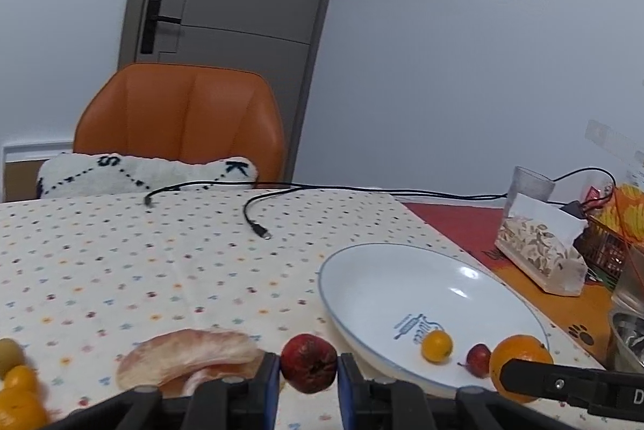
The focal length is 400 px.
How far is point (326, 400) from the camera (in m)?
0.26
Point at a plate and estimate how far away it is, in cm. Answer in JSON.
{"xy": [369, 279], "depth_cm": 37.6}
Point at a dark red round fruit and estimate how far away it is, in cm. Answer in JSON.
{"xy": [309, 364], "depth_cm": 15.0}
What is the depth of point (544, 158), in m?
0.86
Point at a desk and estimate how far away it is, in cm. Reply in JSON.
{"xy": [99, 263], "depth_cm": 34.1}
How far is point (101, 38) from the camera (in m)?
1.24
